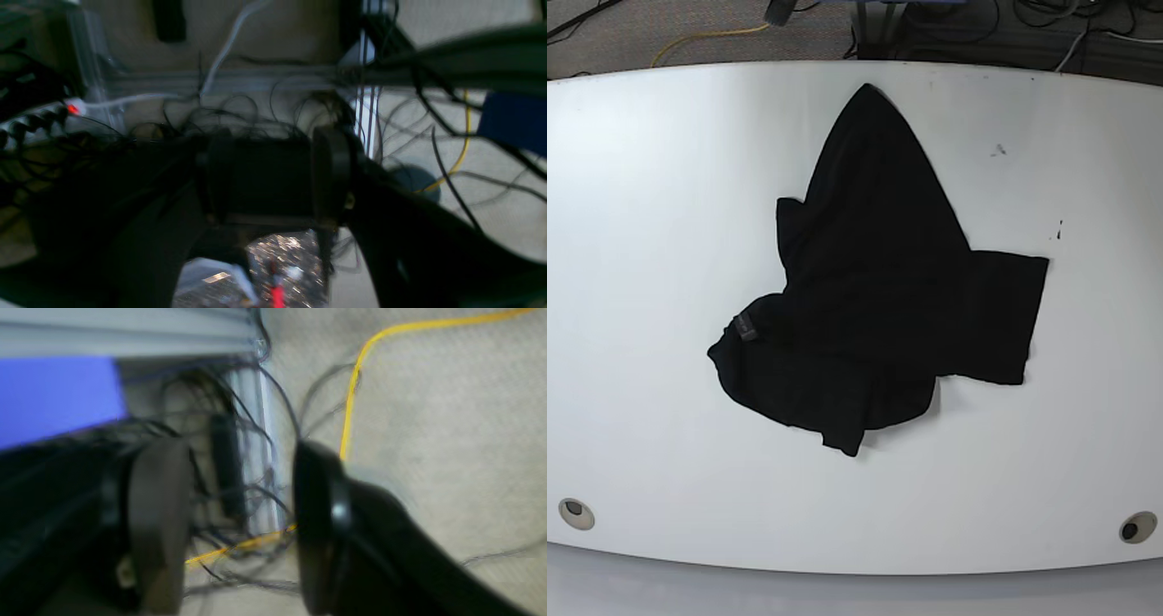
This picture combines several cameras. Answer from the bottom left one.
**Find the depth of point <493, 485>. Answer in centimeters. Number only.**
78

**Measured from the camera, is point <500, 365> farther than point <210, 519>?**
no

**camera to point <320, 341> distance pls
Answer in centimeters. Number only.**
78

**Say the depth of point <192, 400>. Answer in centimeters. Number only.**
83

